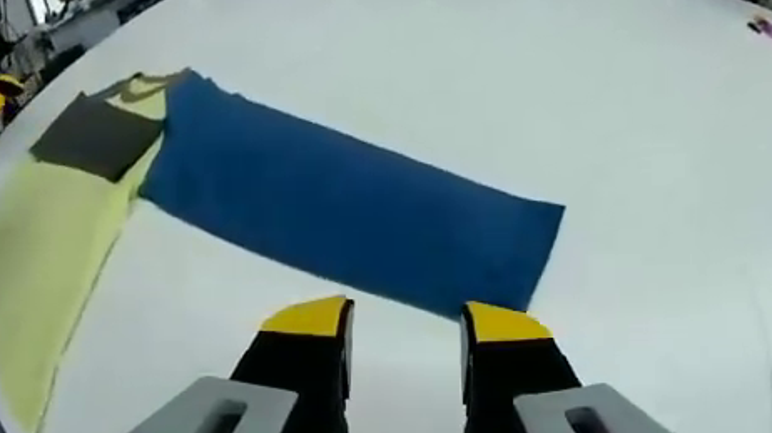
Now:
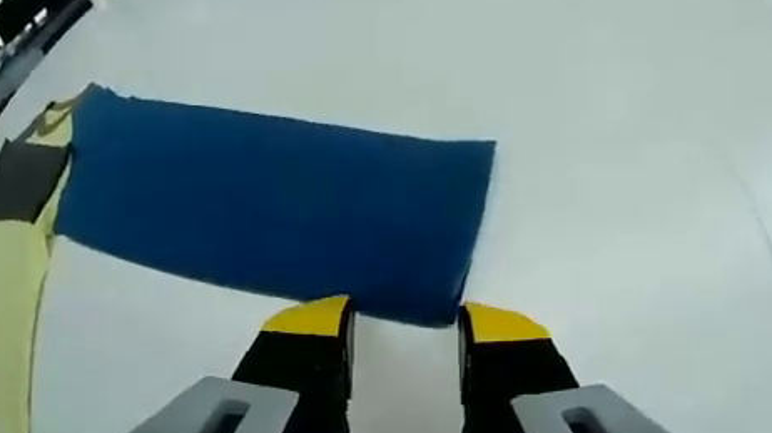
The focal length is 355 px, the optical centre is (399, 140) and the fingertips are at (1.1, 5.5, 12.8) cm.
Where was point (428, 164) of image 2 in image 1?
[499, 213]
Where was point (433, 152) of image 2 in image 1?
[506, 204]
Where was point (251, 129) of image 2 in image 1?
[343, 147]
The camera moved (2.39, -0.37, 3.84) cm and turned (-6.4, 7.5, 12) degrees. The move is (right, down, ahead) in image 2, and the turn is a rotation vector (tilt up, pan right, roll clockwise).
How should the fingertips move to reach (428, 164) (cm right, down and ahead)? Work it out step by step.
Match in image 1: (499, 213)
Lens distortion: too large to triangulate
Depth by eye ≈ 16.8 cm
Right of the camera = (x − centre x) × depth ÷ focal length = (428 − 399) × 16.8 ÷ 355 = 1.4 cm
Down from the camera = (y − centre y) × depth ÷ focal length = (164 − 140) × 16.8 ÷ 355 = 1.1 cm
From the fingertips = (right, down, depth) − fingertips = (1.4, 1.1, 16.8) − (1.1, 5.5, 12.8) = (0.3, -4.4, 4.0) cm
Is that point where the fingertips would close? no
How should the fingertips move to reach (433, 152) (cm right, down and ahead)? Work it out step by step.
Match in image 1: (506, 204)
Lens distortion: too large to triangulate
Depth by eye ≈ 17.2 cm
Right of the camera = (x − centre x) × depth ÷ focal length = (433 − 399) × 17.2 ÷ 355 = 1.6 cm
Down from the camera = (y − centre y) × depth ÷ focal length = (152 − 140) × 17.2 ÷ 355 = 0.6 cm
From the fingertips = (right, down, depth) − fingertips = (1.6, 0.6, 17.2) − (1.1, 5.5, 12.8) = (0.5, -4.9, 4.4) cm
Is that point where the fingertips would close? no
